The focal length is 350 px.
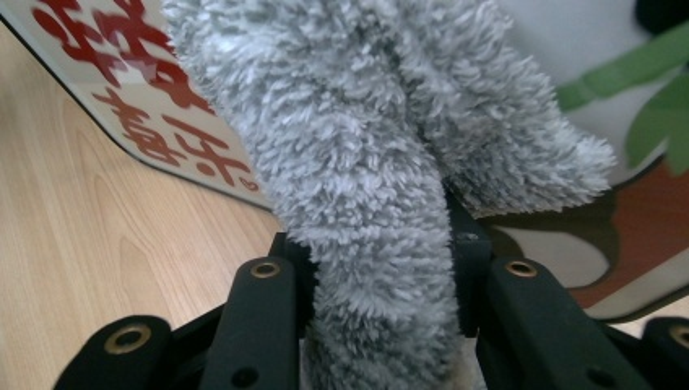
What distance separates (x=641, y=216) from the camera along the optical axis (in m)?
0.101

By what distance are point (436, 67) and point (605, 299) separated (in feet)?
0.434

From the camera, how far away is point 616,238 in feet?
0.366

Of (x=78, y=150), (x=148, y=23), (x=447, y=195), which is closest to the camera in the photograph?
(x=447, y=195)

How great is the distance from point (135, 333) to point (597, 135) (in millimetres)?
96

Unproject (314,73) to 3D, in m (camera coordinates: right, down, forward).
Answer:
(-0.006, -0.024, 0.070)

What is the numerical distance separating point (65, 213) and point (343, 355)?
0.272 meters

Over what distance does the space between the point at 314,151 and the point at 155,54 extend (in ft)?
0.351

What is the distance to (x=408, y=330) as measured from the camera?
72 millimetres

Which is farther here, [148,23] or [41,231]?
[41,231]

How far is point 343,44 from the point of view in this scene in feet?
0.220

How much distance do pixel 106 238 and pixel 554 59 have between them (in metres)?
0.272

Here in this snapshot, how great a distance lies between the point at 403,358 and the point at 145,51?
146mm

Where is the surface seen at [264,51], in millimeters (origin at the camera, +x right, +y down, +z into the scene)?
(-15, -28, 69)

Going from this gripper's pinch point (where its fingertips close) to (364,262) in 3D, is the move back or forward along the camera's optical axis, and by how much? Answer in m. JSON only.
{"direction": "back", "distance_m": 0.039}

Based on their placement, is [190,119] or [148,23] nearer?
[148,23]

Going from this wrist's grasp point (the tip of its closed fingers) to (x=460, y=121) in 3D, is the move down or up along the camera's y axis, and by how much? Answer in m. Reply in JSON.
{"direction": "up", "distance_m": 0.024}

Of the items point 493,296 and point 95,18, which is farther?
point 95,18

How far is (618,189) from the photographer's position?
0.089 m

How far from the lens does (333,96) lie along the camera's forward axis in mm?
70

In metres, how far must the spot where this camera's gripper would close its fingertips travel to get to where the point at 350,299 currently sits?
0.041

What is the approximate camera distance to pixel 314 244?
0.076 meters

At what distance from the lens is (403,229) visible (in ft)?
0.237

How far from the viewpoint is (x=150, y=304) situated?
0.712ft

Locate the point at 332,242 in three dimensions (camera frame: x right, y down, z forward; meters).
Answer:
(-0.002, 0.010, 0.074)

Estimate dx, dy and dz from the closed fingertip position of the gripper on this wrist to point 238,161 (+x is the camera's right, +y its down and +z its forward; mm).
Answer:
(-63, -26, 69)

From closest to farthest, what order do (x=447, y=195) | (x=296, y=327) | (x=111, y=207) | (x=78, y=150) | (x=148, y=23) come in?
(x=296, y=327), (x=447, y=195), (x=148, y=23), (x=111, y=207), (x=78, y=150)
